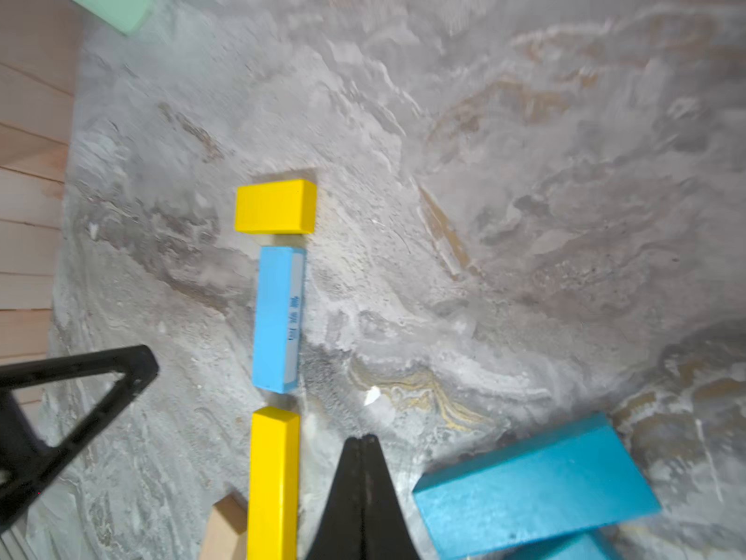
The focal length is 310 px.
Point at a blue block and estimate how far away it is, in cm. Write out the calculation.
Position in the image: (563, 483)
Edges: (429, 532), (632, 461)
Size in the image = √((632 - 429)² + (532 - 461)²) = 215 px
True size ≈ 9.0 cm
Distance from the camera = focal length × true size / size in the image = 310 × 9.0 / 215 = 13.0 cm
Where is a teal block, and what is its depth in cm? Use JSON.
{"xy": [591, 541], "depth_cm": 11.8}
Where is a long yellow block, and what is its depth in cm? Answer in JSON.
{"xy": [274, 424], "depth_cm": 19.5}
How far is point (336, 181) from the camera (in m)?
0.199
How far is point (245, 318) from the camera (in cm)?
23.6
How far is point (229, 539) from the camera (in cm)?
21.3
